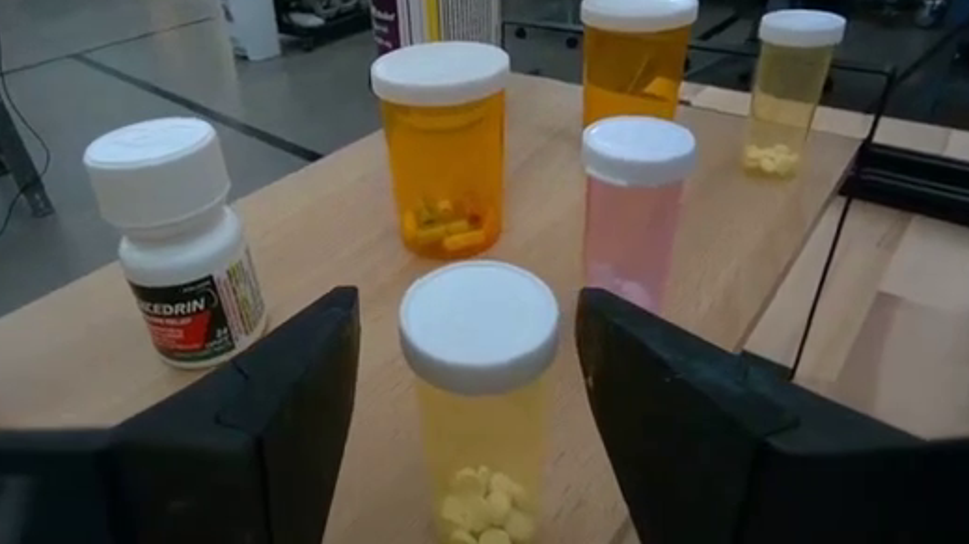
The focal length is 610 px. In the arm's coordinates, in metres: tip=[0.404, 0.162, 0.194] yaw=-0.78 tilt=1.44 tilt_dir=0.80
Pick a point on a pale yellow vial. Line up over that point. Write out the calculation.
Pale yellow vial: at (474, 453)
Where the gripper would land: (478, 321)
Gap right in the picture ≈ -0.001 m
Gap up in the picture ≈ -0.013 m
Picture right, in the arm's axes = (cos(yaw), sin(yaw)) = (cos(-0.78), sin(-0.78)) = (0.711, -0.703)
Picture up, in the arm's axes = (-sin(yaw), cos(yaw)) = (0.703, 0.711)
Move = gap right × picture right + gap up × picture up = -0.001 × (0.711, -0.703) + (-0.013) × (0.703, 0.711) = (-0.010, -0.009) m
Goal = tip + move = (0.404, 0.162) + (-0.010, -0.009) = (0.394, 0.153) m
Length of the move = √((-0.010)² + (-0.009)²) = 0.013 m
Lined up before moving (within 0.02 m)? 0.013 < 0.02, so yes
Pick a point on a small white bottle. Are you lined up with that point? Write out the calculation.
Small white bottle: at (177, 239)
Where the gripper would land: (478, 321)
Gap right in the picture ≈ -0.075 m
Gap up in the picture ≈ 0.048 m
Picture right, in the arm's axes = (cos(yaw), sin(yaw)) = (cos(-0.78), sin(-0.78)) = (0.711, -0.703)
Picture up, in the arm's axes = (-sin(yaw), cos(yaw)) = (0.703, 0.711)
Move = gap right × picture right + gap up × picture up = -0.075 × (0.711, -0.703) + 0.048 × (0.703, 0.711) = (-0.020, 0.087) m
Goal = tip + move = (0.404, 0.162) + (-0.020, 0.087) = (0.384, 0.249) m
Length of the move = √((-0.020)² + 0.087²) = 0.089 m
Lined up (within 0.02 m)? 0.089 ≥ 0.02, so no
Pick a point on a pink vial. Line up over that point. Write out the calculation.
Pink vial: at (636, 220)
Where the gripper would land: (478, 321)
Gap right in the picture ≈ 0.043 m
Gap up in the picture ≈ 0.045 m
Picture right, in the arm's axes = (cos(yaw), sin(yaw)) = (cos(-0.78), sin(-0.78)) = (0.711, -0.703)
Picture up, in the arm's axes = (-sin(yaw), cos(yaw)) = (0.703, 0.711)
Move = gap right × picture right + gap up × picture up = 0.043 × (0.711, -0.703) + 0.045 × (0.703, 0.711) = (0.062, 0.002) m
Goal = tip + move = (0.404, 0.162) + (0.062, 0.002) = (0.466, 0.164) m
Length of the move = √(0.062² + 0.002²) = 0.062 m
Lined up before moving (within 0.02 m)? 0.062 ≥ 0.02, so no
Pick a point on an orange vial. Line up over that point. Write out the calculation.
Orange vial: at (442, 146)
Where the gripper would land: (478, 321)
Gap right in the picture ≈ -0.004 m
Gap up in the picture ≈ 0.093 m
Picture right, in the arm's axes = (cos(yaw), sin(yaw)) = (cos(-0.78), sin(-0.78)) = (0.711, -0.703)
Picture up, in the arm's axes = (-sin(yaw), cos(yaw)) = (0.703, 0.711)
Move = gap right × picture right + gap up × picture up = -0.004 × (0.711, -0.703) + 0.093 × (0.703, 0.711) = (0.063, 0.069) m
Goal = tip + move = (0.404, 0.162) + (0.063, 0.069) = (0.467, 0.231) m
Length of the move = √(0.063² + 0.069²) = 0.093 m
Lined up before moving (within 0.02 m)? 0.093 ≥ 0.02, so no
